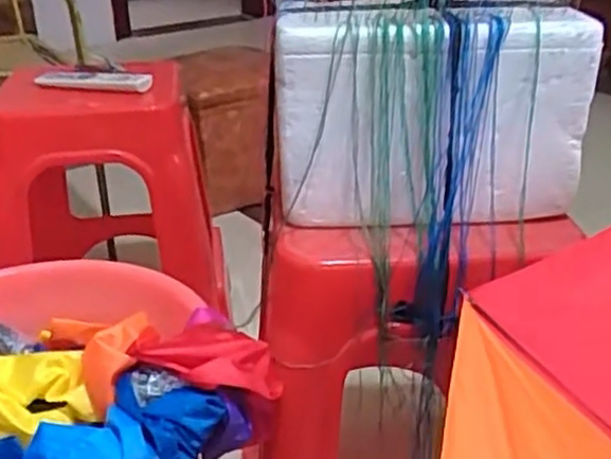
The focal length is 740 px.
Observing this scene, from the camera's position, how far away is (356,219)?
676 millimetres

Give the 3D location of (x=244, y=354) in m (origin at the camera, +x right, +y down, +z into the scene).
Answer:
(-0.052, 0.107, 0.629)

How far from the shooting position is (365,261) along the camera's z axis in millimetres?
633

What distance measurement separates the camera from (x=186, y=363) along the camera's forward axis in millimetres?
632

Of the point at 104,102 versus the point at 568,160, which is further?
the point at 104,102

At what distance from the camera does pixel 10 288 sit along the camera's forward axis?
2.882 feet

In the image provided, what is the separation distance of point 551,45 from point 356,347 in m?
0.30

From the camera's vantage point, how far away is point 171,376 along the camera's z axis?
0.63 meters

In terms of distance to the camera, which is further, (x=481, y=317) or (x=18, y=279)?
(x=18, y=279)

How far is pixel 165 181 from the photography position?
1.16m

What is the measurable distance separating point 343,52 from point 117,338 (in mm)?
308

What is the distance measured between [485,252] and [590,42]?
0.632 ft

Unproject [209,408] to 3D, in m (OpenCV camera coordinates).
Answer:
(-0.079, 0.147, 0.605)

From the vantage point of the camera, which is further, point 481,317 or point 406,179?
point 406,179

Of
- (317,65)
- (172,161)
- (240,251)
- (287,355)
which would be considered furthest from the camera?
(240,251)

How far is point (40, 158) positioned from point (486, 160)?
70.4cm

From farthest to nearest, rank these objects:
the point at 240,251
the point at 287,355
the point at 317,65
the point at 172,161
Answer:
the point at 240,251, the point at 172,161, the point at 287,355, the point at 317,65

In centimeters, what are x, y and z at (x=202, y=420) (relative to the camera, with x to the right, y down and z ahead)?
(-8.4, 15.6, 60.2)

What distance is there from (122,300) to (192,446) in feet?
0.94

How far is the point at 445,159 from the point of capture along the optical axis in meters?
0.62

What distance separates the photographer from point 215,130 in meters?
1.68

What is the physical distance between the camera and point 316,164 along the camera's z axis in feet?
2.19

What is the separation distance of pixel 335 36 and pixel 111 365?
0.33m
